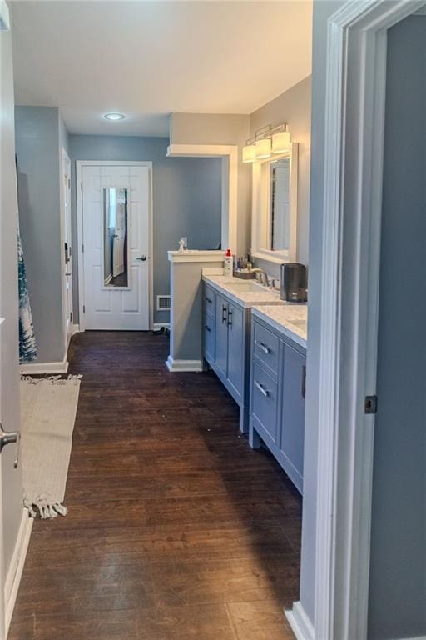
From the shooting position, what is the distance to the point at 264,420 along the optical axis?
3453 millimetres

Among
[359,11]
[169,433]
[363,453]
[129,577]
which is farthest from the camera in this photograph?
[169,433]

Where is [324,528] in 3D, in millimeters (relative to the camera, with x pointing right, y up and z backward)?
(323, -602, -1783)

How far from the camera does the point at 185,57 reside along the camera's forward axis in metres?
3.65

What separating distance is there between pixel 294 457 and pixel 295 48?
7.34ft

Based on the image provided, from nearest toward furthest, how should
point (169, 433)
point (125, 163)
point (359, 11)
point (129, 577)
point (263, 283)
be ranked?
point (359, 11) < point (129, 577) < point (169, 433) < point (263, 283) < point (125, 163)

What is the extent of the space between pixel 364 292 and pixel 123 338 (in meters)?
5.61

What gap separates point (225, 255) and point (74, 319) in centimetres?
267

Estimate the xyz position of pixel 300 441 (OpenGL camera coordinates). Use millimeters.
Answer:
(399, -550, -2805)

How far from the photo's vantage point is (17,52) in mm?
3607

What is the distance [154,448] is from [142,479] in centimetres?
44

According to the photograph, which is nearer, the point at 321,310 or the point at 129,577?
the point at 321,310

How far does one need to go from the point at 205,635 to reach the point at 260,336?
1.77 meters

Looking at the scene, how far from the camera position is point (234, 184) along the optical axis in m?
5.59

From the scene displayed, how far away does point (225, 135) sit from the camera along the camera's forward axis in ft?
18.1

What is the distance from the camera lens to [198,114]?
17.9 feet

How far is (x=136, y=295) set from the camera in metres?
7.54

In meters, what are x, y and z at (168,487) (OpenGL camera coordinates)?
(-0.23, -0.86, -3.19)

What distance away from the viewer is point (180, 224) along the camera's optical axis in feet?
24.5

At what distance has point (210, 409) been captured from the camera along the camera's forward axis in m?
4.50

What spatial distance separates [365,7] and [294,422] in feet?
6.19

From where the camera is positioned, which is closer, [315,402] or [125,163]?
[315,402]

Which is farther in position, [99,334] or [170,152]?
[99,334]
